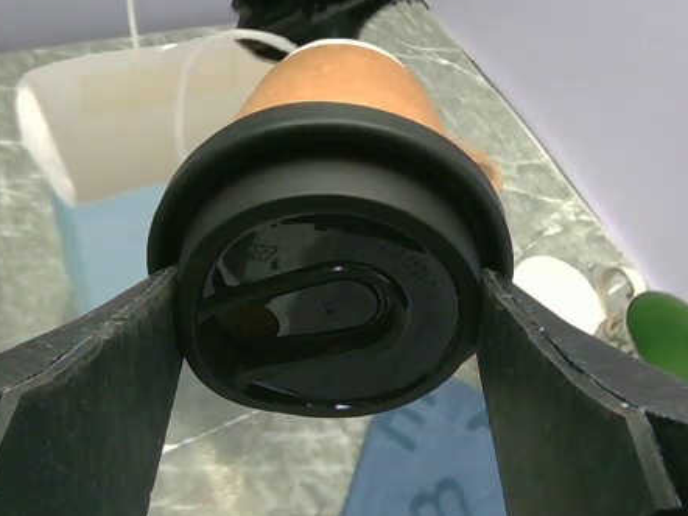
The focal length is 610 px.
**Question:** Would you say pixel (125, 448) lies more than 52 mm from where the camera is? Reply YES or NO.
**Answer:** YES

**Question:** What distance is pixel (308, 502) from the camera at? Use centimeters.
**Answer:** 53.6 cm

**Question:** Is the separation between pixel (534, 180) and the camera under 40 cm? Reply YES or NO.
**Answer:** NO

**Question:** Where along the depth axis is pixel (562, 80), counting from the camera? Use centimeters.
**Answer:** 79.1 cm

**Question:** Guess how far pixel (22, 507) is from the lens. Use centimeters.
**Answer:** 7.9 cm

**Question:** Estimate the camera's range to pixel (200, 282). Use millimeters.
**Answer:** 133 mm

